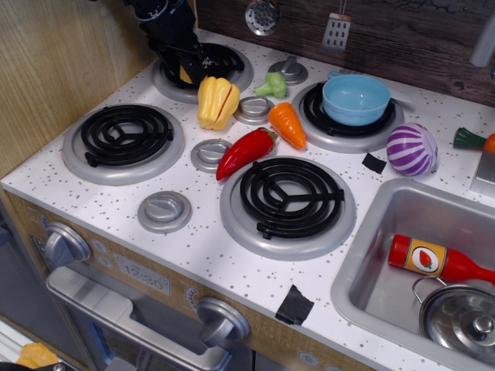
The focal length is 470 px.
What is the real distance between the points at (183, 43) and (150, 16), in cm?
4.9
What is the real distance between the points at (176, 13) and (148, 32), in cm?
5.6
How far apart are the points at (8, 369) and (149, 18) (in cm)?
36.7
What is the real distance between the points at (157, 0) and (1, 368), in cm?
37.3
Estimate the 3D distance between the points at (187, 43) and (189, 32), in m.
0.017
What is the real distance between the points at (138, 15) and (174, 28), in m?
0.041
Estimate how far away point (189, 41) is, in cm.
52.7
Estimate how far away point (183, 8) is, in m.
0.518
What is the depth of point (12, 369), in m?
0.253
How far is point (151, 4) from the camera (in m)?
0.488
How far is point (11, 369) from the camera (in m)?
0.253
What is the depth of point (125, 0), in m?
0.485
